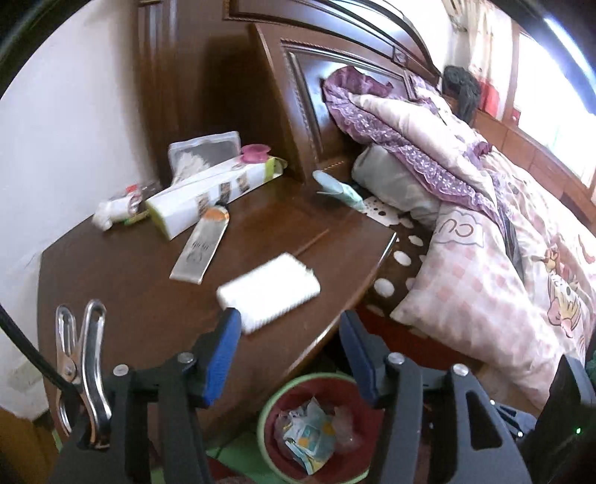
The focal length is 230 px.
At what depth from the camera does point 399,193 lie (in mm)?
375

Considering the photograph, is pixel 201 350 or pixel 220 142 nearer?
pixel 201 350

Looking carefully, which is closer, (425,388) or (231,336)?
(425,388)

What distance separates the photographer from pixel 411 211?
1.235ft

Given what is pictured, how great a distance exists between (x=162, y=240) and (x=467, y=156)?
0.783 m

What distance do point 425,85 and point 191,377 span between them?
132.8cm

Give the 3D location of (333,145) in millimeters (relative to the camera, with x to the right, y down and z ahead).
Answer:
(85, -206, 393)

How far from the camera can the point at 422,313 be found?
242 mm

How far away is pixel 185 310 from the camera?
187 millimetres

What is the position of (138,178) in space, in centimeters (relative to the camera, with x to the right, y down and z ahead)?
(-28.1, -14.2, 34.4)

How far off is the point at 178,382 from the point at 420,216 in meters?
0.427

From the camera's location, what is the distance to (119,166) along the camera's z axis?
0.992 ft

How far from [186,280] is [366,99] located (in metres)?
0.478

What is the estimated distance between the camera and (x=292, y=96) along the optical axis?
30.8 cm

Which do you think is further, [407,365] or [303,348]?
[303,348]

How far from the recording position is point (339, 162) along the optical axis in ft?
1.350

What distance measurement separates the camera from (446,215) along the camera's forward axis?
1.009 ft

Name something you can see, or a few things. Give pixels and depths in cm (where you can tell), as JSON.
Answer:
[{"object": "headboard", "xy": [298, 112], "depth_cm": 32.1}, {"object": "bed", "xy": [484, 298]}]
